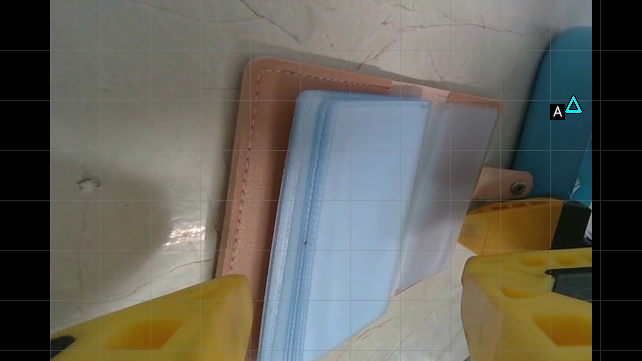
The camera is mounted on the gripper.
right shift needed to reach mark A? Yep
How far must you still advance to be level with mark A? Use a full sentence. The along-axis distance from the fingertips to mark A works out to 15.8 cm.
